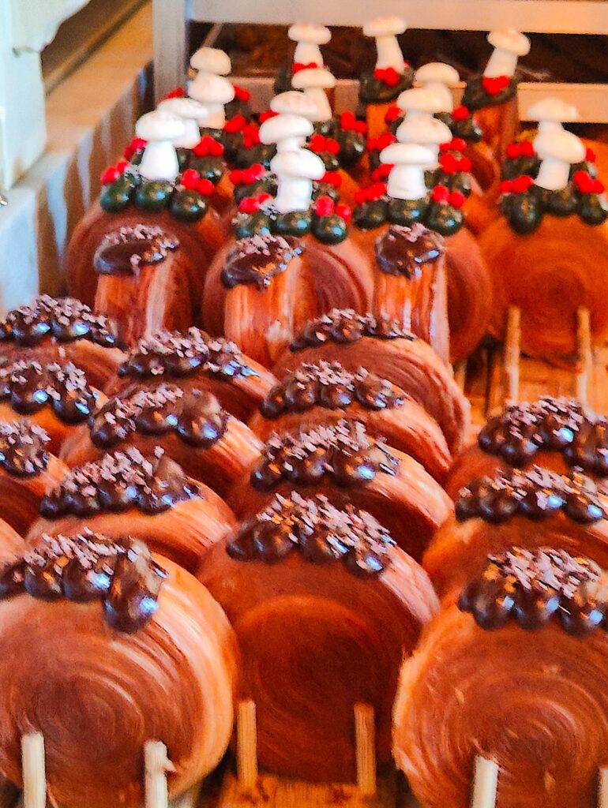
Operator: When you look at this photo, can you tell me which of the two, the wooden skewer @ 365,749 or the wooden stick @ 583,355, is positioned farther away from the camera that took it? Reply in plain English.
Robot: The wooden stick is more distant.
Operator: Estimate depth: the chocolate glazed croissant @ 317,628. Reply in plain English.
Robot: Looks like 62.0cm.
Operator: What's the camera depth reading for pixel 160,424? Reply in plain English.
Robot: It's 70.3cm away.
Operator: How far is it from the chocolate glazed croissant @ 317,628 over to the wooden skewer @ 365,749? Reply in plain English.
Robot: That's roughly 5.7cm.
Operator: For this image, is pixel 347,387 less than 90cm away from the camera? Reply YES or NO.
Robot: YES
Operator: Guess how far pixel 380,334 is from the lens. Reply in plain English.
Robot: Looks like 81.0cm.
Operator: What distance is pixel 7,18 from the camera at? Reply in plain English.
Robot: The depth is 103.1cm.
